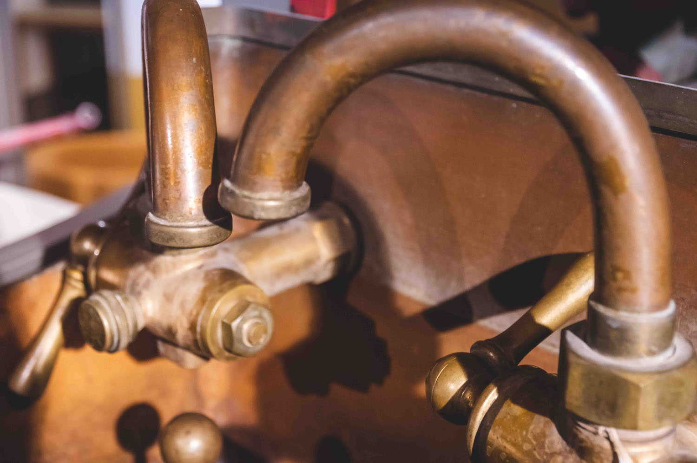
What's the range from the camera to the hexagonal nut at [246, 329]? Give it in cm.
34.5 cm

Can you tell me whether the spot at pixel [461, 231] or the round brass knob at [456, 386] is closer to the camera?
the round brass knob at [456, 386]

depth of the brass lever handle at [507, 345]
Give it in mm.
308 mm

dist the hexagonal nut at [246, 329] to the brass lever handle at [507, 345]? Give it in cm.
9.1 cm

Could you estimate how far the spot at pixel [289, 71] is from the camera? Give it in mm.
270 mm

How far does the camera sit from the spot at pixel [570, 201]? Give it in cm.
35.1 cm

